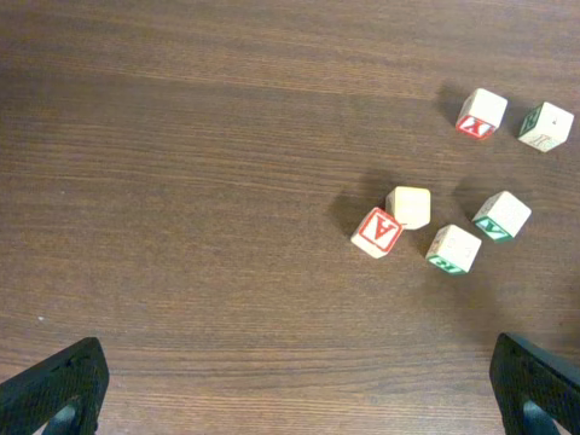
i need the depth for the surface at 265,358
Round it. ~33 cm.
Estimate the true distance between the yellow-faced cube at 409,207 and the surface at 434,357. Round it. ~13 cm.
what is distance of the surface at 439,372 to the camera
Round it. ~33 cm.
The surface at 439,372 and the surface at 265,358: distance? Round it. ~15 cm.
